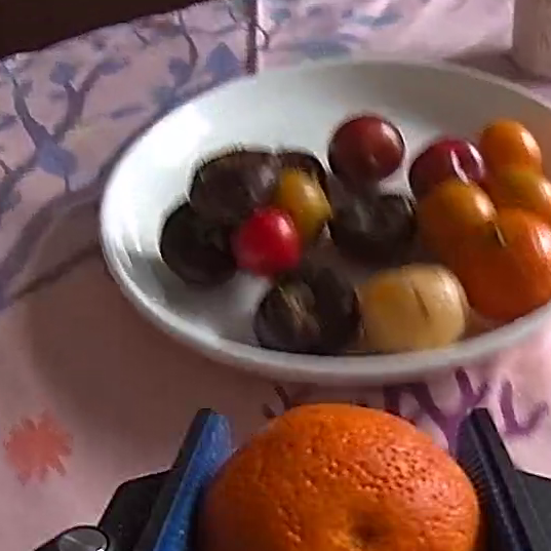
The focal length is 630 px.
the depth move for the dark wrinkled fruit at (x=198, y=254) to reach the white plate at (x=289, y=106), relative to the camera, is farther
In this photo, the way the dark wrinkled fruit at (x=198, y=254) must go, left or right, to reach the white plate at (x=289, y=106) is right.
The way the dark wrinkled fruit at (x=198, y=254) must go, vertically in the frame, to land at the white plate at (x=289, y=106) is up.
